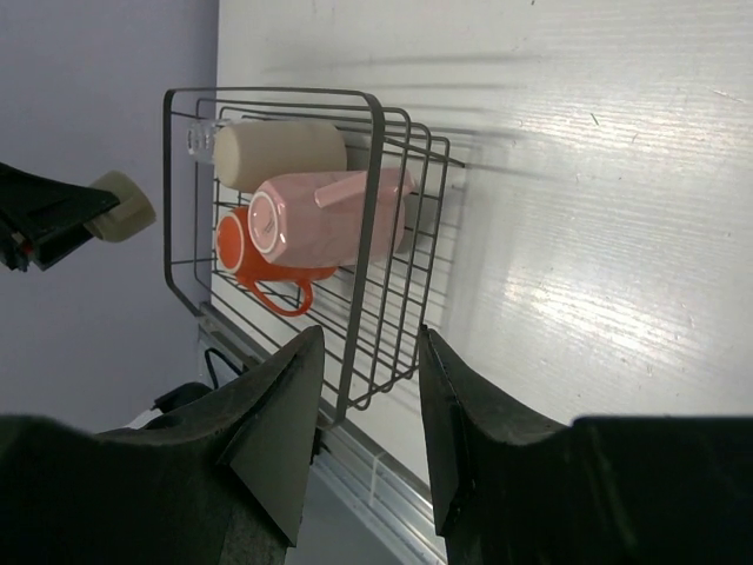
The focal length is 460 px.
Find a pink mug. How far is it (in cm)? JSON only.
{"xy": [304, 214], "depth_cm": 33.9}
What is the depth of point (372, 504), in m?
0.51
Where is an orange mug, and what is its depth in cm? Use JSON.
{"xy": [239, 256], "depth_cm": 41.1}
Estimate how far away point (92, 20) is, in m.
0.62
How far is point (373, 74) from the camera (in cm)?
44.3
